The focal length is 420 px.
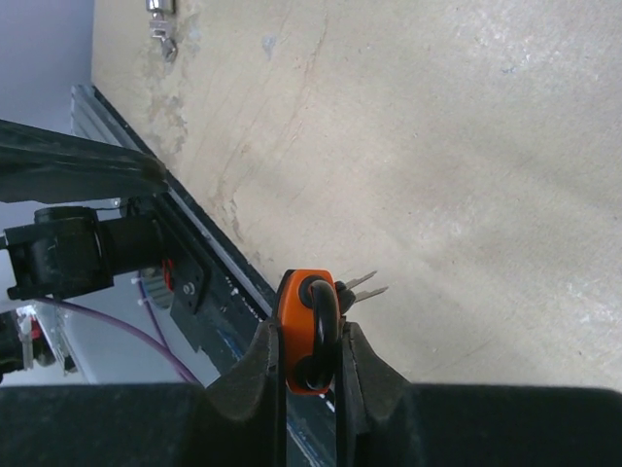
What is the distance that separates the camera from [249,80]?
1.148 feet

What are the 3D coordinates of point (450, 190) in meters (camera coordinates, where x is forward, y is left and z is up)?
(0.242, -0.081, 0.025)

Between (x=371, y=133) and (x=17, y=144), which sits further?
(x=371, y=133)

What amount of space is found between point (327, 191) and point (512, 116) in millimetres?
138

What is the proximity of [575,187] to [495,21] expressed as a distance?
0.300 ft

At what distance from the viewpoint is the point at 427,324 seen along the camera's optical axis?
27.1 centimetres

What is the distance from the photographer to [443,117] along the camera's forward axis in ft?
0.780

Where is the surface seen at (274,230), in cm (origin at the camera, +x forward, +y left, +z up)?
(36.3, 3.1, 0.3)

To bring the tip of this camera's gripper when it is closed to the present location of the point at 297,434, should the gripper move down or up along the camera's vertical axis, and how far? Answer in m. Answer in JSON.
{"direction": "down", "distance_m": 0.150}

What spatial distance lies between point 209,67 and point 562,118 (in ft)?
0.985

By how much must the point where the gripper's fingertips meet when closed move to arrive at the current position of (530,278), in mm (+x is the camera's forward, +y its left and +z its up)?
(72, -115, 4)

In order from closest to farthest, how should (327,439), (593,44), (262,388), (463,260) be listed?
(262,388)
(593,44)
(463,260)
(327,439)

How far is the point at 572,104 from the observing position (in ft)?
0.630

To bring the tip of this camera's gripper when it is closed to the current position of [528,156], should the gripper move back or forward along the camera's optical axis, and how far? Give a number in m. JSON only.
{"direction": "forward", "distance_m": 0.062}

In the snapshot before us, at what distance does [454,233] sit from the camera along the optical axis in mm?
246

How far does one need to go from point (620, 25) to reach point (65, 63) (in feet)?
2.115

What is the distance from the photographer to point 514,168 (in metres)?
0.215

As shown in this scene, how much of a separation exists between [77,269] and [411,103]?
33.7cm

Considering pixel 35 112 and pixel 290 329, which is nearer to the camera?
pixel 290 329

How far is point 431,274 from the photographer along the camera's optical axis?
26.2cm

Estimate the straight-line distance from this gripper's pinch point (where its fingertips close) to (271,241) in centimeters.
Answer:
22.5

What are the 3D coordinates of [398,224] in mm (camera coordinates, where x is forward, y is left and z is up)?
(272, -57, 6)

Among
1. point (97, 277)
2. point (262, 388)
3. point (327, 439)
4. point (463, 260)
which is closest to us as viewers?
point (262, 388)

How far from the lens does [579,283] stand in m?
0.203

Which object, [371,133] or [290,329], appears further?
[371,133]

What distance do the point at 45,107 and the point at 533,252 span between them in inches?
26.11

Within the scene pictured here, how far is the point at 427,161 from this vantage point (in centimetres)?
25.0
